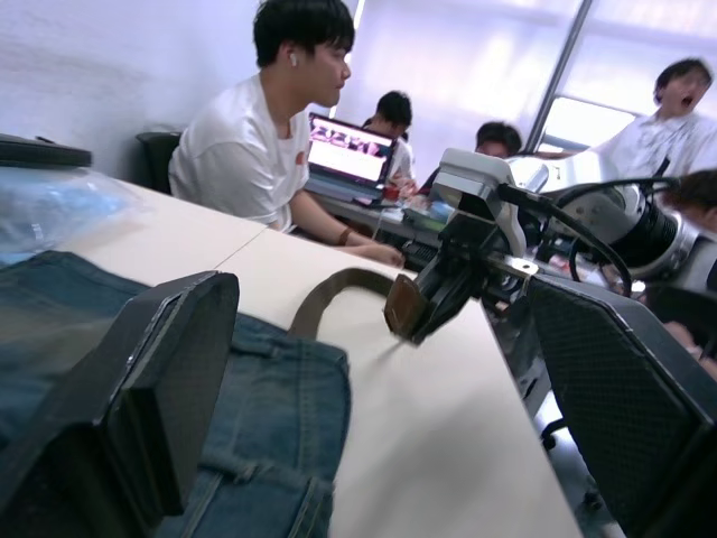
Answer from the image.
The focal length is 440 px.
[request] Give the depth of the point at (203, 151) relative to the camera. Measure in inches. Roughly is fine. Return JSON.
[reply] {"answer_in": 36}
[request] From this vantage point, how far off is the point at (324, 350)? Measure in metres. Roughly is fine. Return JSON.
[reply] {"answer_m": 0.42}
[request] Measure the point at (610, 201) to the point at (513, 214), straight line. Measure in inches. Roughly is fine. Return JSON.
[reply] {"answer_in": 4}
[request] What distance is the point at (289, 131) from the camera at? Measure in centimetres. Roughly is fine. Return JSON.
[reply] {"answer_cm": 103}
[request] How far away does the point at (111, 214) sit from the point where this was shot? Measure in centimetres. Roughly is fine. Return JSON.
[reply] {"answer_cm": 55}
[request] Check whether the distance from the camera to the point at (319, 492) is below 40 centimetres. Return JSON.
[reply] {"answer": true}
